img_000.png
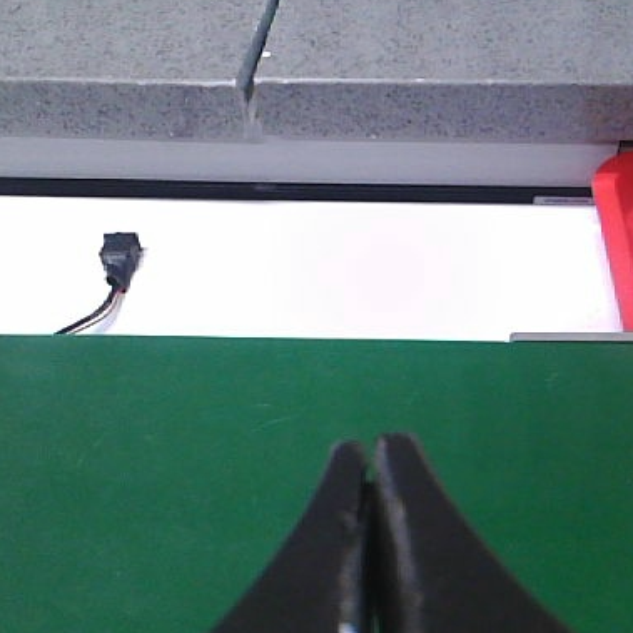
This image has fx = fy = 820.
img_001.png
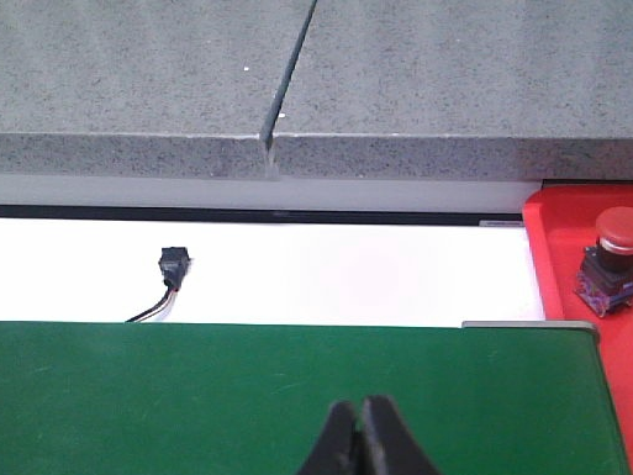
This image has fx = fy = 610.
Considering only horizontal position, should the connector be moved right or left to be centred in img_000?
Right
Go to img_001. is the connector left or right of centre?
Left
